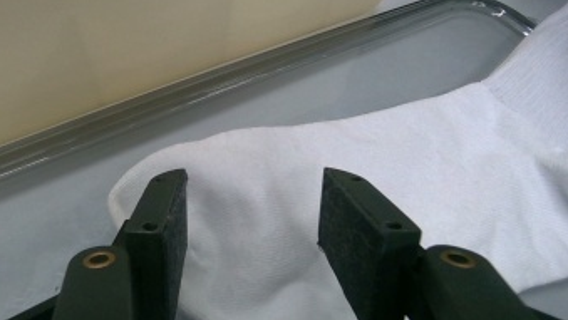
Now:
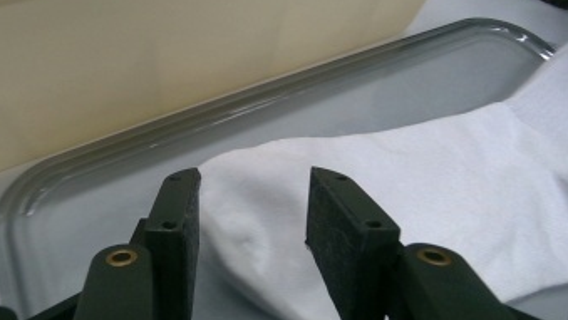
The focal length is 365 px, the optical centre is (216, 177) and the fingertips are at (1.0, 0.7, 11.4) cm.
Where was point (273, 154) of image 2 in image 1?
[222, 148]
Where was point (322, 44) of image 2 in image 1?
[283, 22]
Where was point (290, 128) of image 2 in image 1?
[248, 116]
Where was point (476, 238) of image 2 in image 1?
[452, 235]
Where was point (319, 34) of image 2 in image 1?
[278, 10]
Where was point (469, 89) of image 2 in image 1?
[445, 69]
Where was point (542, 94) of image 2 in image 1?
[522, 73]
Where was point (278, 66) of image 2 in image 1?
[234, 48]
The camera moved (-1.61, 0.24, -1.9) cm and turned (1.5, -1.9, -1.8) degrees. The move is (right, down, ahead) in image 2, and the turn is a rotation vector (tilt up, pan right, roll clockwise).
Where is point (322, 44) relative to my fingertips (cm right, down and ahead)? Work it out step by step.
Match in image 1: (283, 22)
Lens distortion: small
Corrected for the turn = (283, 22) rotated by (-1.5, 1.9, 1.8) degrees = (299, 34)
Disparity in x = 299 − 322 = -23 px
Pixels from centre = 299 − 216 = 83 px
Depth = (focal length × move right − pixels from centre × move ahead) / disparity = (365 × (-1.61) − 83 × (-1.9)) / (-23) = (-587.65 − (-157.7)) / (-23) = -429.95 / (-23) = 18.7 cm
Right of the camera = (x − centre x) × depth / focal length = (322 − 216) × 18.7 / 365 = 5.4 cm
Down from the camera = (y − centre y) × depth / focal length = (44 − 177) × 18.7 / 365 = -6.8 cm
From the fingertips = (right, down, depth) − fingertips = (5.4, -6.8, 18.7) − (1.0, 0.7, 11.4) = (4.4, -7.5, 7.3) cm
Between the fingers? no
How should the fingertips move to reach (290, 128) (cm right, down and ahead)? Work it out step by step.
Match in image 1: (248, 116)
Lens distortion: small
Corrected for the turn = (248, 116) rotated by (-1.5, 1.9, 1.8) degrees = (262, 127)
Disparity in x = 262 − 290 = -28 px
Pixels from centre = 262 − 216 = 46 px
Depth = (focal length × move right − pixels from centre × move ahead) / disparity = (365 × (-1.61) − 46 × (-1.9)) / (-28) = (-587.65 − (-87.4)) / (-28) = -500.25 / (-28) = 17.9 cm
Right of the camera = (x − centre x) × depth / focal length = (290 − 216) × 17.9 / 365 = 3.6 cm
Down from the camera = (y − centre y) × depth / focal length = (128 − 177) × 17.9 / 365 = -2.4 cm
From the fingertips = (right, down, depth) − fingertips = (3.6, -2.4, 17.9) − (1.0, 0.7, 11.4) = (2.6, -3.1, 6.5) cm
Between the fingers? no
